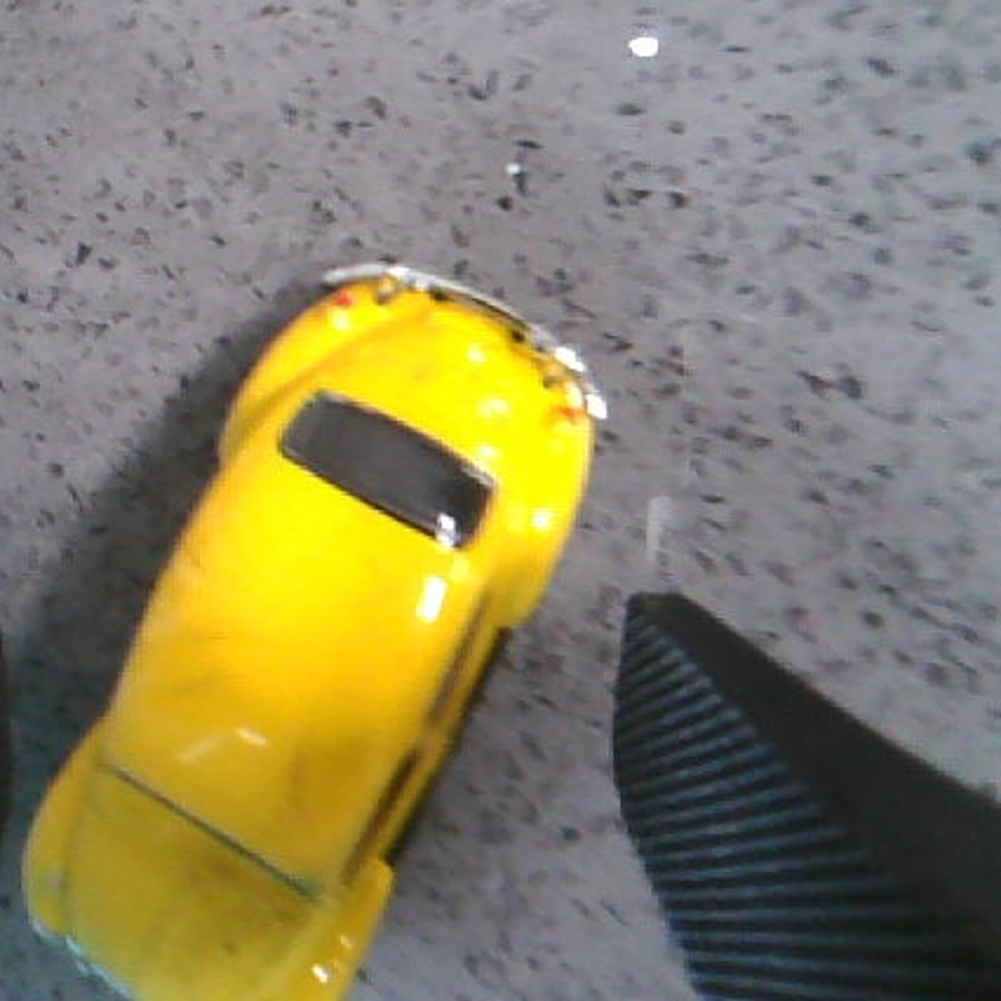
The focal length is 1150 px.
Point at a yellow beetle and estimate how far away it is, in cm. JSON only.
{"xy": [384, 518], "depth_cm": 14.0}
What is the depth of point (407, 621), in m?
0.138
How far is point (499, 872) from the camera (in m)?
0.180
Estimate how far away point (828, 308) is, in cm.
16.8
